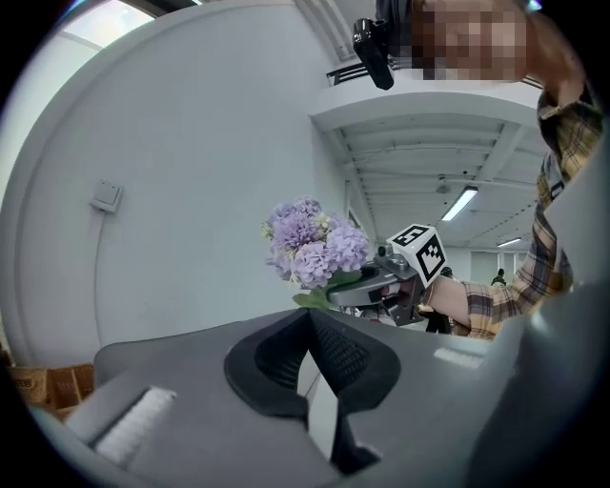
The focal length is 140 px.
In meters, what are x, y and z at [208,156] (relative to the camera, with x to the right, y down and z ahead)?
(-0.371, -0.316, 0.434)

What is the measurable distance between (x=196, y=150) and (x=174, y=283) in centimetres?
47.1

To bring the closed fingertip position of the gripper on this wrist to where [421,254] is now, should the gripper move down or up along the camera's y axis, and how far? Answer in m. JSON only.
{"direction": "up", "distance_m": 0.031}

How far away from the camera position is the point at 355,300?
201mm

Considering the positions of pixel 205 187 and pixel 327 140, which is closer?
pixel 205 187

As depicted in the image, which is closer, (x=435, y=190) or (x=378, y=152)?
(x=378, y=152)

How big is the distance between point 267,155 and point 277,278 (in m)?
0.688

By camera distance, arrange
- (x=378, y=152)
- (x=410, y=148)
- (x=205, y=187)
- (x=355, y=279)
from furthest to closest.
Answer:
1. (x=378, y=152)
2. (x=410, y=148)
3. (x=205, y=187)
4. (x=355, y=279)

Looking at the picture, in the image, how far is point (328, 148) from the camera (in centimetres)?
136.2

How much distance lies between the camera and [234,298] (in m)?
0.566

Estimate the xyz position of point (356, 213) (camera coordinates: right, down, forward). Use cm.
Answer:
(105.4, -57.5, 289.2)

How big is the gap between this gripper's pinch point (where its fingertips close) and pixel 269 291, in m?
0.711

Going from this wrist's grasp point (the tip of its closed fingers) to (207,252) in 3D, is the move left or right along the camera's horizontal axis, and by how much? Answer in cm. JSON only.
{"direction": "left", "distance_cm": 37.4}

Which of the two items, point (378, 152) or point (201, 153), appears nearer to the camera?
point (201, 153)

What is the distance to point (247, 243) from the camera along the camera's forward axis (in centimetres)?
62.4

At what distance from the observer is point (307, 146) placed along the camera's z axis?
40.07 inches

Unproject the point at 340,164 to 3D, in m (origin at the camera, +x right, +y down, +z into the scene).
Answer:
(0.420, -0.939, 1.628)

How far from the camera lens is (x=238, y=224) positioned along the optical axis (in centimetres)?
58.3

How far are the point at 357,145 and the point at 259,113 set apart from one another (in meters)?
1.349

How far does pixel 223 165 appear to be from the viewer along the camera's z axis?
494 millimetres

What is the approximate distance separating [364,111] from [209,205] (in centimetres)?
130.0

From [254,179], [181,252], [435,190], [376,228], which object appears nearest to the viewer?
[181,252]

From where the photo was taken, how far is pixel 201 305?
439 millimetres

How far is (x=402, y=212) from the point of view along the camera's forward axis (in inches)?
112.61

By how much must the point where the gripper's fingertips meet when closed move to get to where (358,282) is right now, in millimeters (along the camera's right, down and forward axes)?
(74, 13, 102)

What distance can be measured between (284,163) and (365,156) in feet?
4.515

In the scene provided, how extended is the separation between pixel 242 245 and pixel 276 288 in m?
0.346
